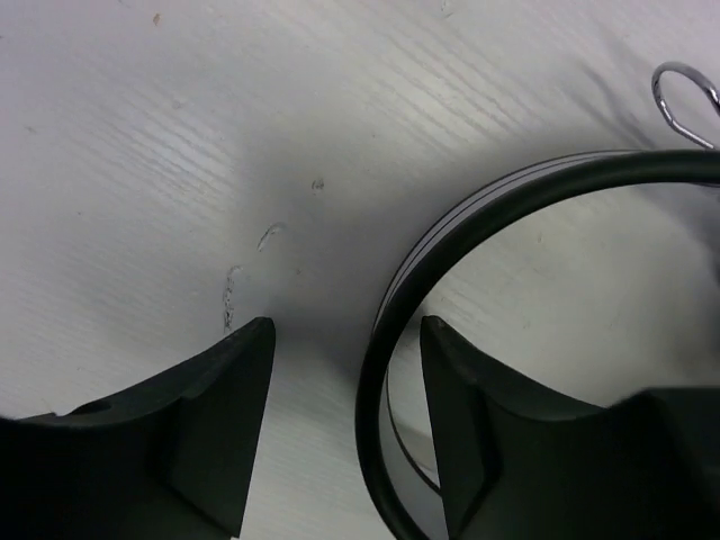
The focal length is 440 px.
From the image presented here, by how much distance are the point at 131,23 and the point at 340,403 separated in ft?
0.433

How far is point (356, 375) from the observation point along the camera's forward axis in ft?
0.510

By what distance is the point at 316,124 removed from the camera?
125mm

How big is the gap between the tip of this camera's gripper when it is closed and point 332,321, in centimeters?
0.5

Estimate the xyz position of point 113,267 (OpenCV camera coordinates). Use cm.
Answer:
(-7.7, -0.3, 13.5)

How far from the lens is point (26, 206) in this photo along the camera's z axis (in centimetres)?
12.7

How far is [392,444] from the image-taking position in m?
0.159

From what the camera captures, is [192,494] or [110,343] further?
[110,343]

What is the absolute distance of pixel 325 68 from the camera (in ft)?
0.394

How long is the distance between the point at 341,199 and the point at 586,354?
10.7 centimetres

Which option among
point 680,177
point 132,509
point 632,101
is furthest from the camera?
point 632,101

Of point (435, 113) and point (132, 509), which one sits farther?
point (435, 113)

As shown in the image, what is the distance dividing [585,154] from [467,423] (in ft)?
0.311

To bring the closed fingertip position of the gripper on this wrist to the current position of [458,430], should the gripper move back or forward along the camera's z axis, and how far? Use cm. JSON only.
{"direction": "back", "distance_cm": 5.8}

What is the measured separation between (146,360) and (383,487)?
88 millimetres

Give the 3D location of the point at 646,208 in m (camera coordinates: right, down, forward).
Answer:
(0.093, -0.022, 0.143)

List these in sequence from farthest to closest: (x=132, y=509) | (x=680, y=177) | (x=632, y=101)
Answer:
1. (x=632, y=101)
2. (x=680, y=177)
3. (x=132, y=509)

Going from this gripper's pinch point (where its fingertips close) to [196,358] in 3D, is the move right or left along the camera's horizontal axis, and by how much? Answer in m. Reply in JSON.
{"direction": "left", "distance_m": 0.034}

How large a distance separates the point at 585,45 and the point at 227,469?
0.484 ft

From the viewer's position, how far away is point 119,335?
143mm

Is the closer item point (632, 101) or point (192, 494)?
point (192, 494)

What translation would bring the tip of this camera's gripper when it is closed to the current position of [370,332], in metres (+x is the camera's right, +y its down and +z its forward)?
(0.008, 0.003, 0.000)

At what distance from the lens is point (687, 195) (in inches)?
5.62

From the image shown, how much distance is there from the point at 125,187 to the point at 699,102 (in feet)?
0.571

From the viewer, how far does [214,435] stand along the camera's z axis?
9.2cm

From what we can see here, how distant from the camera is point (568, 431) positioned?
0.046m

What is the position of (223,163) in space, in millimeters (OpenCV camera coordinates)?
(-40, -32, 127)
